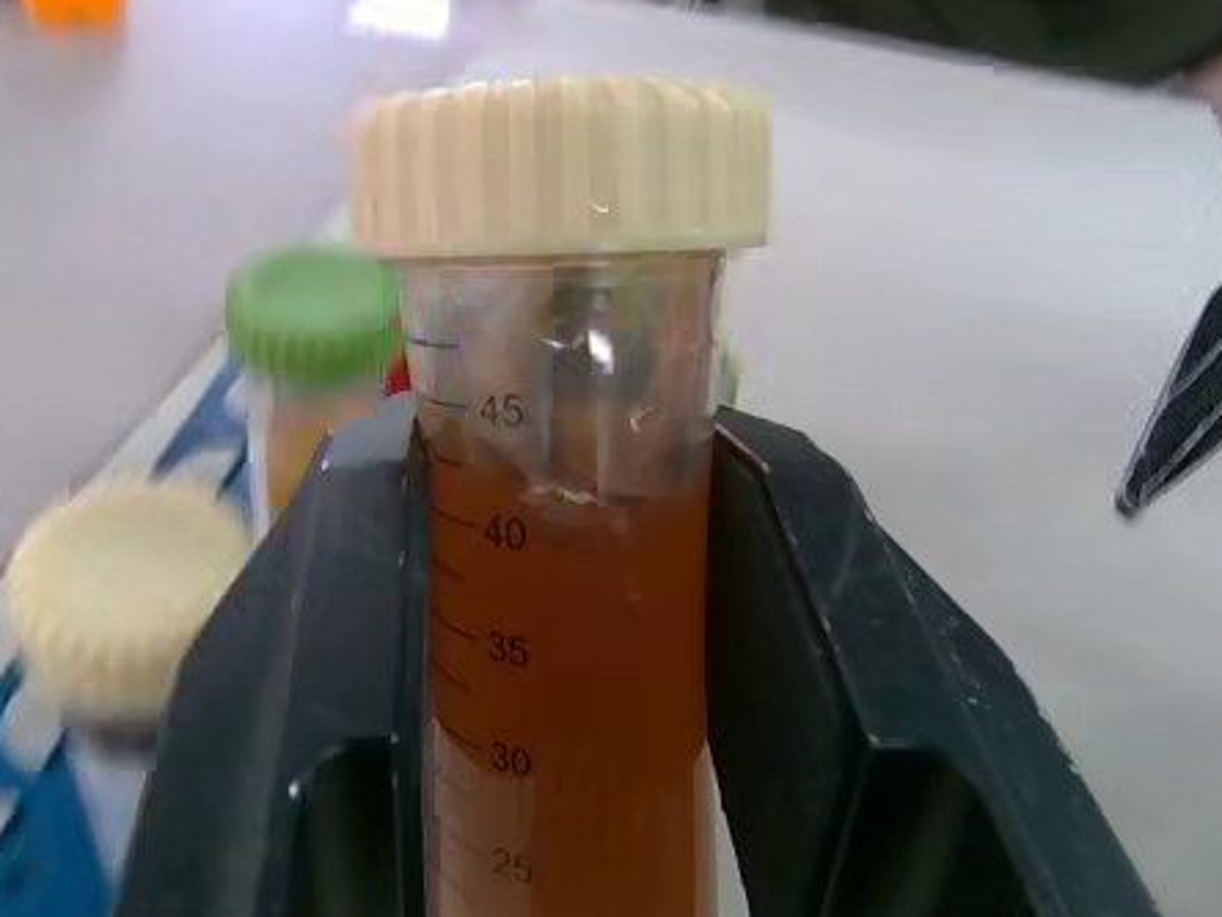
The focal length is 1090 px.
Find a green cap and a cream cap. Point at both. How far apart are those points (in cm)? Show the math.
Green cap: at (309, 307), depth ≈ 19.9 cm
Cream cap: at (499, 169), depth ≈ 7.3 cm
Difference in the image plane ≈ 3.1 cm
Depth difference = 19.9 - 7.3 = 12.6 cm
Distance = √(difference in the image plane² + depth difference²) = √(3.1² + 12.6²) = 13.0 cm
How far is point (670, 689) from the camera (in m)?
0.086
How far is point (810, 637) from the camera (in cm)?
6.6
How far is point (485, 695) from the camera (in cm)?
8.7
